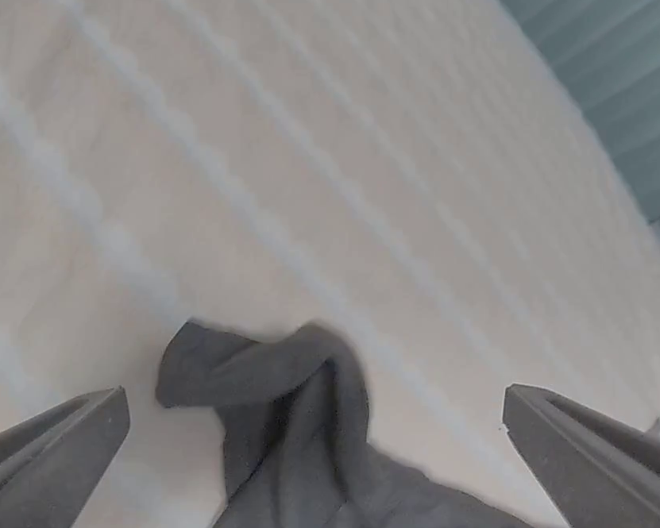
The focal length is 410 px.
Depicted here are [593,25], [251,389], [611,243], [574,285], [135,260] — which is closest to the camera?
[251,389]

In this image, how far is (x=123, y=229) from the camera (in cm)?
19.4

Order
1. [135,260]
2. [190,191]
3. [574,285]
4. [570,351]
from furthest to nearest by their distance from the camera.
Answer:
[574,285] > [570,351] > [190,191] > [135,260]

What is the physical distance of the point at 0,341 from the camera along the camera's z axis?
0.478ft

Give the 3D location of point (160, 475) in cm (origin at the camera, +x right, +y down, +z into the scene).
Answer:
(-7.6, 10.0, 17.4)

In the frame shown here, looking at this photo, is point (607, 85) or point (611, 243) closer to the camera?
point (611, 243)

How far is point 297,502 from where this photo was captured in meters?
0.205

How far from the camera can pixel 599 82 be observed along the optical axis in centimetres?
111.0

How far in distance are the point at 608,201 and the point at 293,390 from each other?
899 mm

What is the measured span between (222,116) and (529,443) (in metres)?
0.241

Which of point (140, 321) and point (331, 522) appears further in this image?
point (331, 522)

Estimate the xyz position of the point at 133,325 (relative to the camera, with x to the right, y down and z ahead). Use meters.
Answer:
(-0.093, 0.032, 0.186)

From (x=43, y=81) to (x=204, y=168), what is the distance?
106 millimetres

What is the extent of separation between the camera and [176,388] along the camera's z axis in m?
0.184

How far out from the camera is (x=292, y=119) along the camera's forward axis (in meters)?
0.287

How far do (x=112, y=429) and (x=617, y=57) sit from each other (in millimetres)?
1497

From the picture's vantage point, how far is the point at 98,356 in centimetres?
17.2

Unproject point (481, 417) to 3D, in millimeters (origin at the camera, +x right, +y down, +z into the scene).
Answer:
(122, 127, 322)

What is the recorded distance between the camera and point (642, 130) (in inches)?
44.99

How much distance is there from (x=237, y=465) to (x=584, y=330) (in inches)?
19.30

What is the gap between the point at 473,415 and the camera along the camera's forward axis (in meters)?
0.317

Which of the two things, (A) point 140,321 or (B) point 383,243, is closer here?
(A) point 140,321

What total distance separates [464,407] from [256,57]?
31.4 cm
